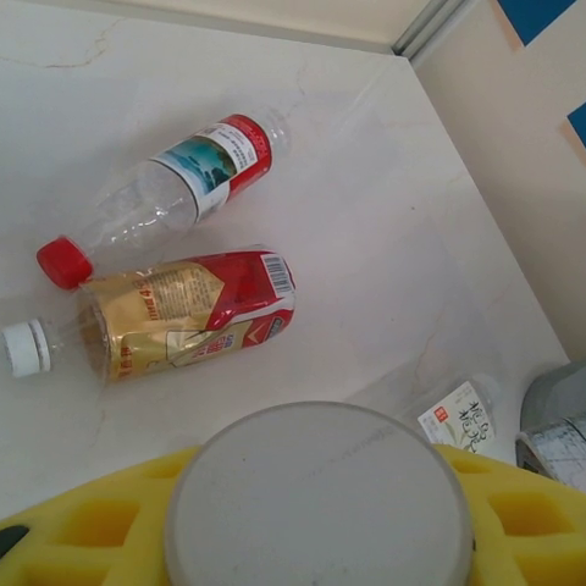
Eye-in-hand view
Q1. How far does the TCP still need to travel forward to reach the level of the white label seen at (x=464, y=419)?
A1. 25.2 cm.

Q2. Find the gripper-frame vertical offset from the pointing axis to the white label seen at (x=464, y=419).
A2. Down 20.1 cm.

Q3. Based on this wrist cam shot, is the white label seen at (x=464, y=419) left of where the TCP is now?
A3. No.

